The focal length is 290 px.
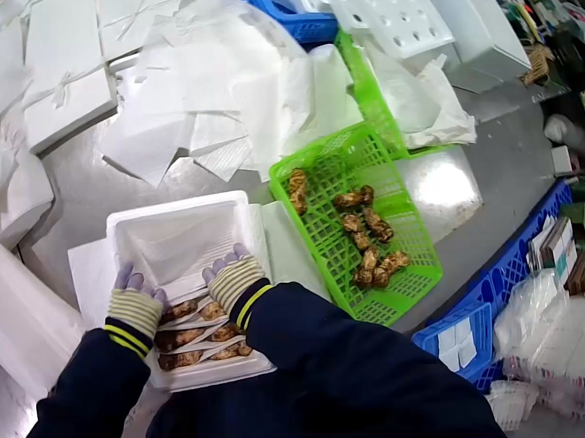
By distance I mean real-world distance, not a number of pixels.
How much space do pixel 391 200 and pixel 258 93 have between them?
0.34 metres

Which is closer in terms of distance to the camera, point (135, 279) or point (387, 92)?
point (135, 279)

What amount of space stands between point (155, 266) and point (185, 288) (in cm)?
6.4

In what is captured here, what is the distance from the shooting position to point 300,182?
1.745ft

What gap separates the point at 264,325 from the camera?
0.36 m

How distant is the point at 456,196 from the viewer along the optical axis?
1035 mm

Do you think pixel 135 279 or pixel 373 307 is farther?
pixel 373 307

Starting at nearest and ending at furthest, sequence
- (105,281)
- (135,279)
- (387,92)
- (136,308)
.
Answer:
(136,308) < (135,279) < (105,281) < (387,92)

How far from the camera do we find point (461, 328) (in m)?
1.35

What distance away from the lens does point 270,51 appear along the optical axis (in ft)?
1.76

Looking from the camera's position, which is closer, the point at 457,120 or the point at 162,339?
the point at 162,339

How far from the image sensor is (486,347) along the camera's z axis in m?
1.36

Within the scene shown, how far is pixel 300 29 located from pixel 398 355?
2.145 feet

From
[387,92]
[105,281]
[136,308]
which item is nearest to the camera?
[136,308]

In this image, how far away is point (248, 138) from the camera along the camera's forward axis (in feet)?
1.77

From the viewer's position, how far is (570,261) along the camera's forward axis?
142.2 cm

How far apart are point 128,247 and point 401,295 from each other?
1.676 ft

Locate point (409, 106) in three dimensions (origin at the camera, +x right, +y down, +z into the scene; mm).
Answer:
(211, -214, 483)

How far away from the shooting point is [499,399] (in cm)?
124.1

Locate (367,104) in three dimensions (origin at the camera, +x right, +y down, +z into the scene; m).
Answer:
(0.157, -0.249, 0.580)

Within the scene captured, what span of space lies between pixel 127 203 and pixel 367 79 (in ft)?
1.72

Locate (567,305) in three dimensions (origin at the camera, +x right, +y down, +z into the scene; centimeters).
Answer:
(179.1, 49.2, 119.8)

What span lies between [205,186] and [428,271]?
18.63 inches
